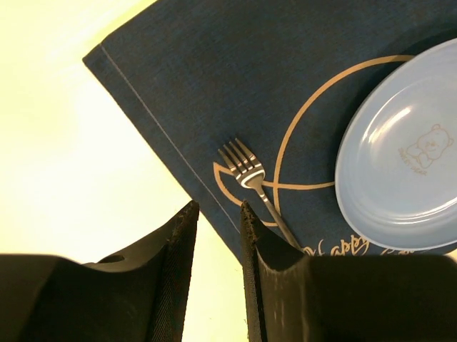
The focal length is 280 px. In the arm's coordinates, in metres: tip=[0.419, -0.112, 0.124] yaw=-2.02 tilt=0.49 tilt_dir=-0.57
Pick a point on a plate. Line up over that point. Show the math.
Plate: at (395, 172)
Going straight down, the gripper lands at: (214, 146)
Gap right in the image: about 0.174 m
Gap up in the image: about -0.029 m
Image right, in the arm's axes = (cos(yaw), sin(yaw)) = (cos(-2.02), sin(-2.02)) = (-0.434, -0.901)
Image up, in the arm's axes = (-sin(yaw), cos(yaw)) = (0.901, -0.434)
Move = gap right * image right + gap up * image up = 0.174 * (-0.434, -0.901) + (-0.029) * (0.901, -0.434) = (-0.102, -0.144) m
Target = tip + move = (0.419, -0.112) + (-0.102, -0.144) = (0.317, -0.256) m
Length of the move = sqrt((-0.102)^2 + (-0.144)^2) = 0.176 m
Lined up already (within 0.02 m)? 0.176 >= 0.02, so no
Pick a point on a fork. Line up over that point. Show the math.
Fork: at (248, 171)
Going straight down, the gripper lands at: (214, 146)
Gap right in the image: about 0.030 m
Gap up in the image: about -0.025 m
Image right, in the arm's axes = (cos(yaw), sin(yaw)) = (cos(-2.02), sin(-2.02)) = (-0.434, -0.901)
Image up, in the arm's axes = (-sin(yaw), cos(yaw)) = (0.901, -0.434)
Move = gap right * image right + gap up * image up = 0.030 * (-0.434, -0.901) + (-0.025) * (0.901, -0.434) = (-0.036, -0.016) m
Target = tip + move = (0.419, -0.112) + (-0.036, -0.016) = (0.383, -0.128) m
Length of the move = sqrt((-0.036)^2 + (-0.016)^2) = 0.039 m
Lined up already (within 0.02 m)? 0.039 >= 0.02, so no
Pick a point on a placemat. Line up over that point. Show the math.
Placemat: at (273, 74)
Going straight down, the gripper lands at: (214, 146)
Gap right in the image: about 0.048 m
Gap up in the image: about 0.060 m
Image right, in the arm's axes = (cos(yaw), sin(yaw)) = (cos(-2.02), sin(-2.02)) = (-0.434, -0.901)
Image up, in the arm's axes = (-sin(yaw), cos(yaw)) = (0.901, -0.434)
Move = gap right * image right + gap up * image up = 0.048 * (-0.434, -0.901) + 0.060 * (0.901, -0.434) = (0.033, -0.069) m
Target = tip + move = (0.419, -0.112) + (0.033, -0.069) = (0.452, -0.181) m
Length of the move = sqrt(0.033^2 + (-0.069)^2) = 0.076 m
Lined up already (within 0.02 m)? 0.076 >= 0.02, so no
